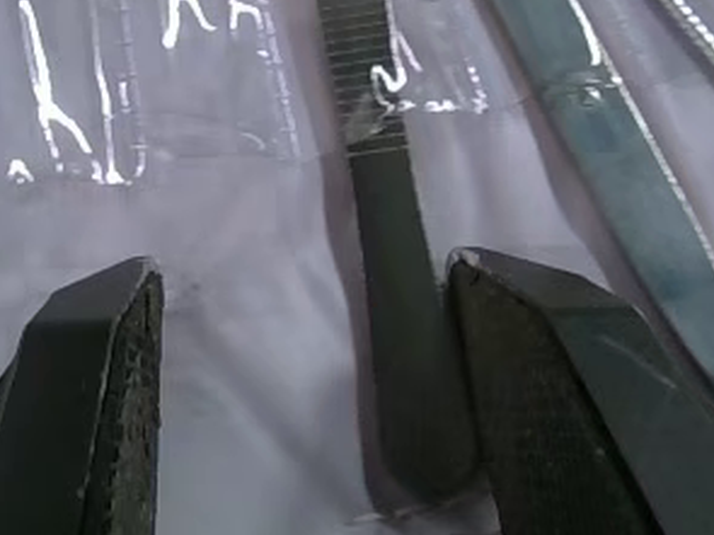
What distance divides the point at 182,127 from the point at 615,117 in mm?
50

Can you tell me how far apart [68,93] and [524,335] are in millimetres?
63

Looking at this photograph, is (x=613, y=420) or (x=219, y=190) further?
(x=219, y=190)

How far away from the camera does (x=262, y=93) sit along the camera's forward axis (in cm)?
11.6

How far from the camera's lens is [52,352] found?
72 mm

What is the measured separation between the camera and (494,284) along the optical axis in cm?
9.1

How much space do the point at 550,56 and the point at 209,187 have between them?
4.4 centimetres

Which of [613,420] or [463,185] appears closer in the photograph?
[613,420]

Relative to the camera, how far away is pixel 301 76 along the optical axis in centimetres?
11.7

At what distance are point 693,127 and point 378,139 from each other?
1.40 inches

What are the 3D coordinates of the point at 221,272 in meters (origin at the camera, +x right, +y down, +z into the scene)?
(-0.015, 0.000, 0.105)

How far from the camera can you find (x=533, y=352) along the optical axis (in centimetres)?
8.1

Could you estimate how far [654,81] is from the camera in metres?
0.12

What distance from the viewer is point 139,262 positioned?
0.318 feet

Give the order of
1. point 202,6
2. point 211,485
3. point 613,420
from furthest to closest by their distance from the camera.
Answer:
point 202,6, point 211,485, point 613,420

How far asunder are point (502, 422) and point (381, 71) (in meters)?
0.05

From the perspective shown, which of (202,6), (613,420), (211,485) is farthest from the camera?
(202,6)

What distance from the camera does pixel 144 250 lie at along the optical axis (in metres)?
0.11

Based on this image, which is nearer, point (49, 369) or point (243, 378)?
point (49, 369)

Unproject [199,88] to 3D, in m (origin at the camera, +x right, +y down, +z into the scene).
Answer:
(-0.019, -0.022, 0.115)

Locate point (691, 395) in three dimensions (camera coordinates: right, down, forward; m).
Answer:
(0.023, 0.009, 0.072)

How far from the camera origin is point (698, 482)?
0.214 feet

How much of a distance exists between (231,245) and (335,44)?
30 mm
